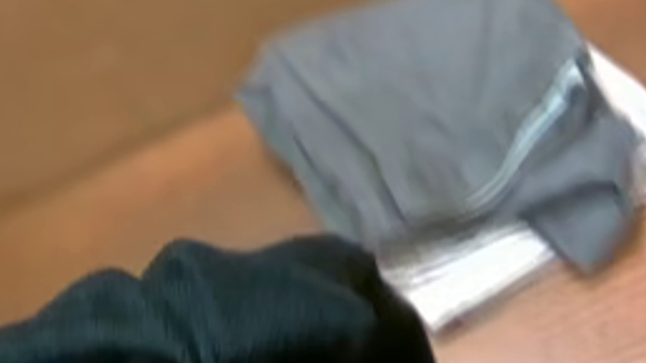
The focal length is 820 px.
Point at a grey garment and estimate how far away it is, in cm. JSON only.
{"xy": [439, 121], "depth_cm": 65.0}
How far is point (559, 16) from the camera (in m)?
0.62
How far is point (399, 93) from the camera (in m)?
0.67
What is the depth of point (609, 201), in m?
0.57
